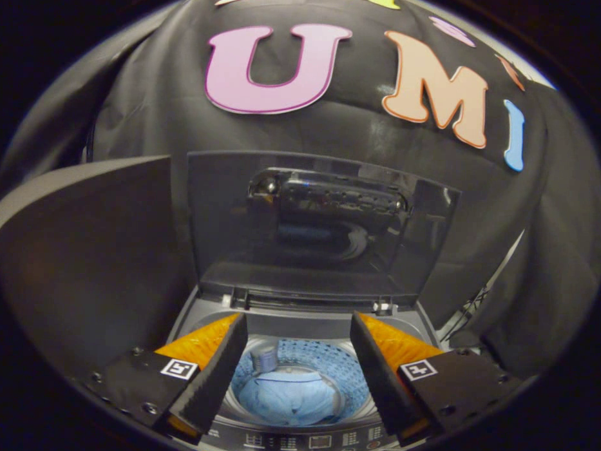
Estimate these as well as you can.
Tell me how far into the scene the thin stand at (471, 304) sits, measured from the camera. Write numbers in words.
Seventy-three centimetres

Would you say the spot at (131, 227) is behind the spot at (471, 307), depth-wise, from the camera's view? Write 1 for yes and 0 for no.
0

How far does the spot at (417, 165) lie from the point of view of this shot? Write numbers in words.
Thirty-nine centimetres

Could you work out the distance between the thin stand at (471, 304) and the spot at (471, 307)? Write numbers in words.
Eleven centimetres

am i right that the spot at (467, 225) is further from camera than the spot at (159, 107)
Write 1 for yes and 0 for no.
1

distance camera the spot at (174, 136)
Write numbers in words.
Thirty-eight centimetres

